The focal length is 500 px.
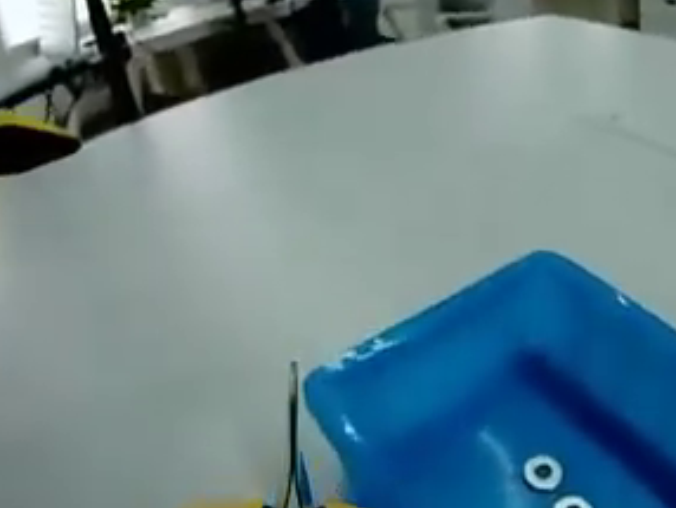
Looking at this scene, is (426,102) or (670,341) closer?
(670,341)

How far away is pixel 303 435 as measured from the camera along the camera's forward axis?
203 mm

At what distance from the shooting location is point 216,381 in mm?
235

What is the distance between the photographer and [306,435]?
20.2 centimetres

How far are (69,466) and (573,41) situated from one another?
0.899 meters

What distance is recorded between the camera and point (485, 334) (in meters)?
0.196

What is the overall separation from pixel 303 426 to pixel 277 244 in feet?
0.494

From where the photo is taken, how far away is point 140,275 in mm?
322

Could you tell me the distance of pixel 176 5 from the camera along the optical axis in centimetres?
351.4

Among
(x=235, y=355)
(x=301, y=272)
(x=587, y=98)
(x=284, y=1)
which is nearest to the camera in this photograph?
(x=235, y=355)

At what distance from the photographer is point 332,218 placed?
34.9 centimetres

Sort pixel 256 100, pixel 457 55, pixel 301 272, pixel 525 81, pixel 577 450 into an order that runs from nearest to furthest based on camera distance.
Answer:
pixel 577 450
pixel 301 272
pixel 525 81
pixel 256 100
pixel 457 55

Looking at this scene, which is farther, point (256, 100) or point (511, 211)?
point (256, 100)

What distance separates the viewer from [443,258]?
29.4 cm

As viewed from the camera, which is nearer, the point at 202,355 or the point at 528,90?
the point at 202,355

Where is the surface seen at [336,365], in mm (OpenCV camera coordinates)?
(0, 37, 164)

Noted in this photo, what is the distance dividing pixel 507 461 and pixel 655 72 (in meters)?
0.663

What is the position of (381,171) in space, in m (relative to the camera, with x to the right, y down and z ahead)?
(0.036, -0.067, 0.400)

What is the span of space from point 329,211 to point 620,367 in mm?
232

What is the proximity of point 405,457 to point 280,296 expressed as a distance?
12.9 cm

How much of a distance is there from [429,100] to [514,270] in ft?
1.274

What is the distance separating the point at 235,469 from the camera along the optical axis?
191 mm

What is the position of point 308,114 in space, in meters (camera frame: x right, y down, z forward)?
(-0.031, -0.157, 0.546)
